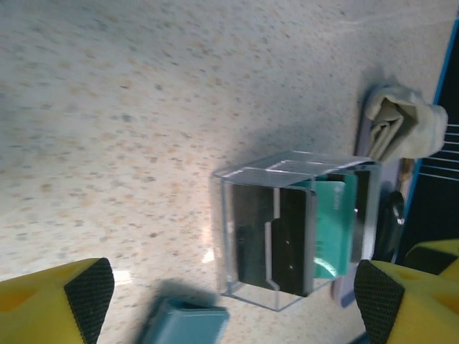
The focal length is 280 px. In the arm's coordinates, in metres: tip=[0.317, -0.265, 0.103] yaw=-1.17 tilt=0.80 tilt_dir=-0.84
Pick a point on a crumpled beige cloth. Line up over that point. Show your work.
Crumpled beige cloth: at (401, 118)
Going straight down, the gripper lands at: (120, 204)
Gap right in the image ≈ 0.302 m
Gap up in the image ≈ 0.040 m
Image right, in the arm's axes = (cos(yaw), sin(yaw)) = (cos(-1.17), sin(-1.17)) = (0.390, -0.921)
Image up, in the arm's axes = (-sin(yaw), cos(yaw)) = (0.921, 0.390)
Move = gap right · image right + gap up · image up = 0.302 · (0.390, -0.921) + 0.040 · (0.921, 0.390) = (0.155, -0.263) m
Target = tip + move = (0.317, -0.265) + (0.155, -0.263) = (0.472, -0.528) m
Length of the move = √(0.155² + (-0.263)²) = 0.305 m
Lined up to begin with (within 0.02 m)? 0.305 ≥ 0.02, so no
